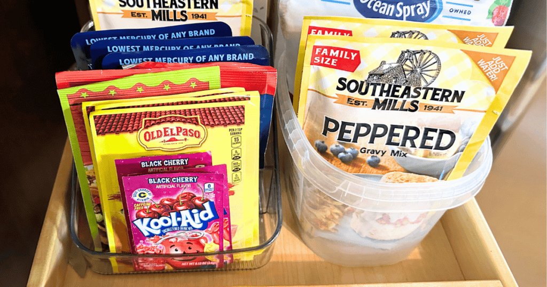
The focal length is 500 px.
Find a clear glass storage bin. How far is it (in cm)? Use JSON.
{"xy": [250, 254], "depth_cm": 39.9}
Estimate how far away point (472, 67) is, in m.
0.35
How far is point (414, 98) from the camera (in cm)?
35.9
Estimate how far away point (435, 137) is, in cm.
37.2
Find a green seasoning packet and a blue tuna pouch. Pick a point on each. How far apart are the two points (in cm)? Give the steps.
Green seasoning packet: pixel (119, 93), depth ≈ 34.5 cm
Blue tuna pouch: pixel (190, 57), depth ≈ 36.9 cm
Gap across the image ≈ 5.4 cm
Depth gap = 36.9 - 34.5 = 2.4 cm
Distance = √(gap across the image² + depth gap²) = √(5.4² + 2.4²) = 5.9 cm
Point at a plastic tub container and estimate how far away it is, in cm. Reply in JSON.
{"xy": [362, 202], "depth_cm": 36.7}
